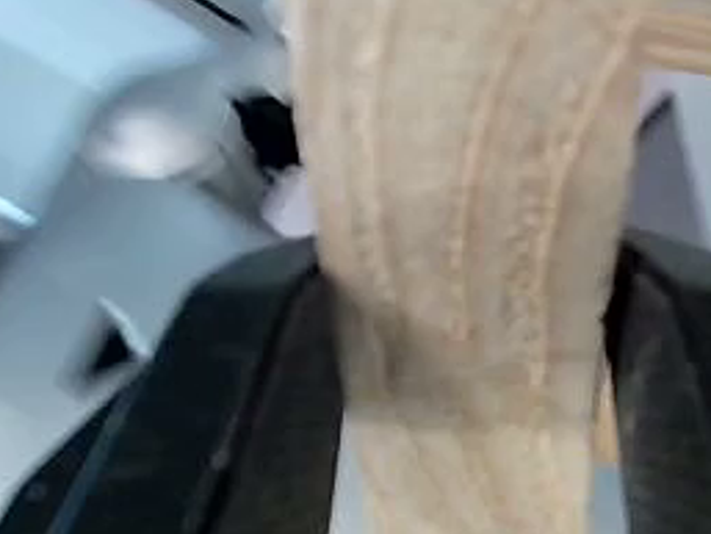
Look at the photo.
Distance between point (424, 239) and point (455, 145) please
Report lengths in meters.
0.010
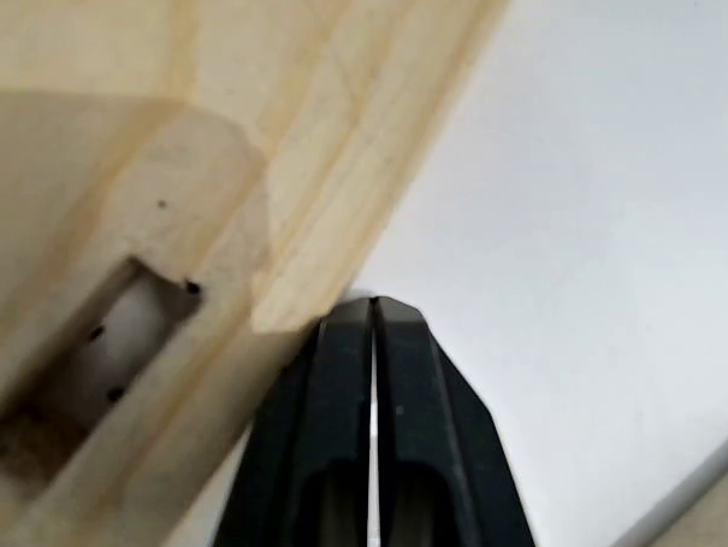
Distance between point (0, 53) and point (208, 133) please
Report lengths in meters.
0.047
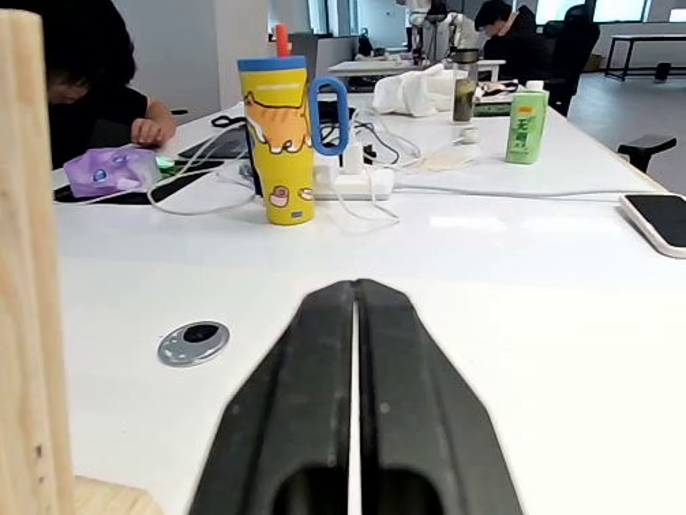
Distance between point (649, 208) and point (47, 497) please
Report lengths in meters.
0.599
